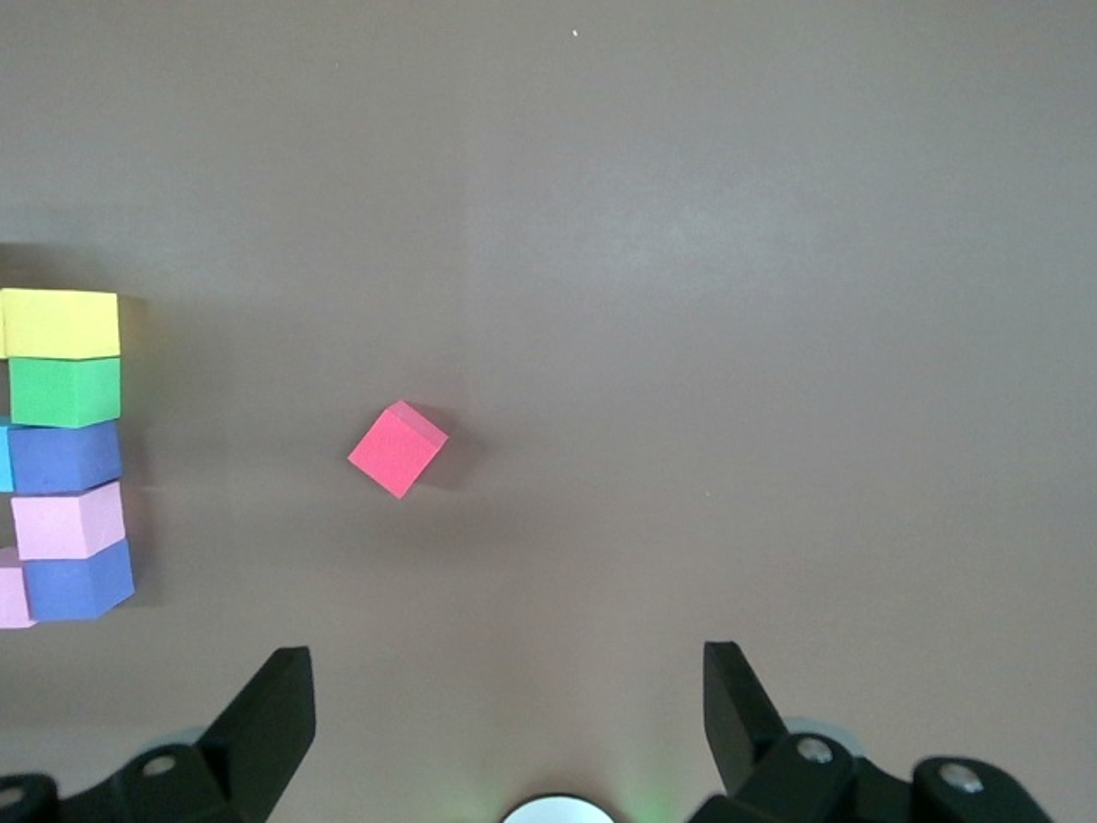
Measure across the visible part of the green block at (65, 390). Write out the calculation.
True size ~ 5.9 cm
Endpoints: (65, 360), (65, 426)
Apparent size = 426 - 360 = 66 px
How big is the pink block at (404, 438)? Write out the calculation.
True size ~ 7.3 cm
Endpoints: (374, 478), (422, 416)
Apparent size = sqrt((422 - 374)**2 + (478 - 416)**2) = 78 px
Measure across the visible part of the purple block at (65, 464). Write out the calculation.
True size ~ 5.7 cm
Endpoints: (63, 429), (67, 491)
Apparent size = sqrt((67 - 63)**2 + (491 - 429)**2) = 62 px
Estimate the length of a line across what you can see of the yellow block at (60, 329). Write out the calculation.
True size ~ 6.0 cm
Endpoints: (59, 359), (62, 290)
Apparent size = sqrt((62 - 59)**2 + (359 - 290)**2) = 69 px
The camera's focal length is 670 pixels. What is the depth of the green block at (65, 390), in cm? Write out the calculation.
Distance = focal length * true size / apparent size = 670 * 5.9 / 66 = 59.9 cm
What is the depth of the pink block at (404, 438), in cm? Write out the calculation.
Distance = focal length * true size / apparent size = 670 * 7.3 / 78 = 62.7 cm
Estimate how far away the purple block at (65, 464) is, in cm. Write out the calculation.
Distance = focal length * true size / apparent size = 670 * 5.7 / 62 = 61.6 cm
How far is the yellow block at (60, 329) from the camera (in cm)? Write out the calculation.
Distance = focal length * true size / apparent size = 670 * 6.0 / 69 = 58.3 cm
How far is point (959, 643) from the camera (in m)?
0.686
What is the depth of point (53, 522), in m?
0.604
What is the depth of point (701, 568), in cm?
67.5
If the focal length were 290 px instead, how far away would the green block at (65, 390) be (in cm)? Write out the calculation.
Distance = focal length * true size / apparent size = 290 * 5.9 / 66 = 25.9 cm
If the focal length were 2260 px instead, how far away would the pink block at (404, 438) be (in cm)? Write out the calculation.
Distance = focal length * true size / apparent size = 2260 * 7.3 / 78 = 211.5 cm
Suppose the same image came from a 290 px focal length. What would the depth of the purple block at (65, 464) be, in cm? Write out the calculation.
Distance = focal length * true size / apparent size = 290 * 5.7 / 62 = 26.7 cm
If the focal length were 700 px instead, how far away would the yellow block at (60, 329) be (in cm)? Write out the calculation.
Distance = focal length * true size / apparent size = 700 * 6.0 / 69 = 60.9 cm
